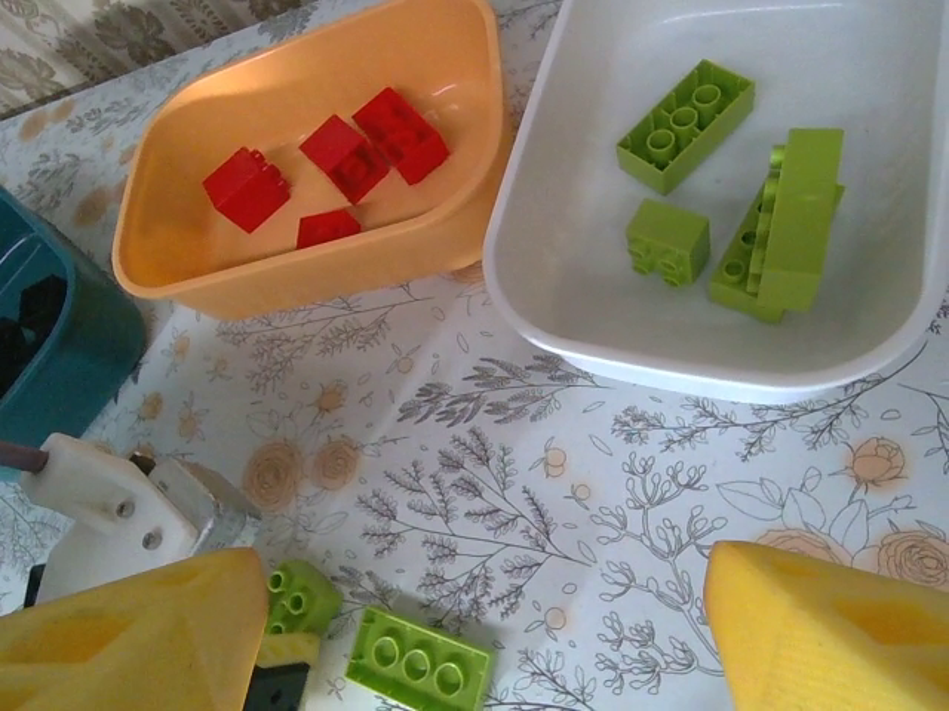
> The red lego at (404, 137) must be brought in line with the gripper. Does it move left or right in the image?
right
> Compared with the red lego at (404, 137), is the smooth white tray at (854, 65) on the right or the left in the picture?
right
> In the picture, is the glossy lime brick at (713, 99) further left or further right than the red lego at (404, 137)?
right
> what vertical direction in the picture gets the gripper away from the smooth white tray at (854, 65), down or up?
down
> The gripper should steer clear of the red lego at (404, 137). Does that mean moving down or up in the image?
down
